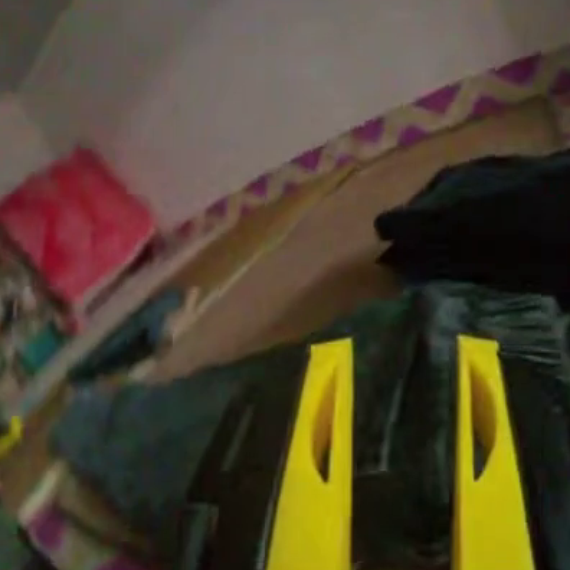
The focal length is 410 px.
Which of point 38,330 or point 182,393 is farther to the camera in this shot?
point 38,330

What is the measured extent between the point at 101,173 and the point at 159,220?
74.7 cm

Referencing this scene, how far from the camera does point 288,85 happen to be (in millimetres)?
2647

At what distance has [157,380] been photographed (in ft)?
3.584

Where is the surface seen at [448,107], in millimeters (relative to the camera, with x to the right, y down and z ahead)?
(900, -1085, 2198)

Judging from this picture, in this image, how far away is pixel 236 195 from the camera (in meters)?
3.335

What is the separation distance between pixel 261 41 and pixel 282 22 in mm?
199

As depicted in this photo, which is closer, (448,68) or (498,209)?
(498,209)

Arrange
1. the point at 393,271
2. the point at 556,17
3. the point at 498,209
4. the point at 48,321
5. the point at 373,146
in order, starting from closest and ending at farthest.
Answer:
the point at 498,209
the point at 393,271
the point at 556,17
the point at 373,146
the point at 48,321

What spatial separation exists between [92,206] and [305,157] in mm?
2083

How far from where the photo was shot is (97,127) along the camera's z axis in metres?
3.648

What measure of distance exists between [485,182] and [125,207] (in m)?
3.728

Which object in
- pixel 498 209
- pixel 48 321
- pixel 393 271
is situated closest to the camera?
pixel 498 209

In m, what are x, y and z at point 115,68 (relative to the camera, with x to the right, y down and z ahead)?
(-1.521, -1.817, 3.211)

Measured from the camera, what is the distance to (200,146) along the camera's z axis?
3.238m

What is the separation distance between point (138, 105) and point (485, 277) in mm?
3513

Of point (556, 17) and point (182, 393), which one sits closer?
point (182, 393)

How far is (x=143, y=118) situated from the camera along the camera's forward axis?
3.362m

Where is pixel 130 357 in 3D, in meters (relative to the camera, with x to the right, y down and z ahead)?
(-0.501, 0.214, 1.283)

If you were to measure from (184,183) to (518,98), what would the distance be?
8.692 feet

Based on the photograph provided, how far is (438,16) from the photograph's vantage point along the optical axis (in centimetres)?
197.7

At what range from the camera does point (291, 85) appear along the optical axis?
2.637m

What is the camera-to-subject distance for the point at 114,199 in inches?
149.78
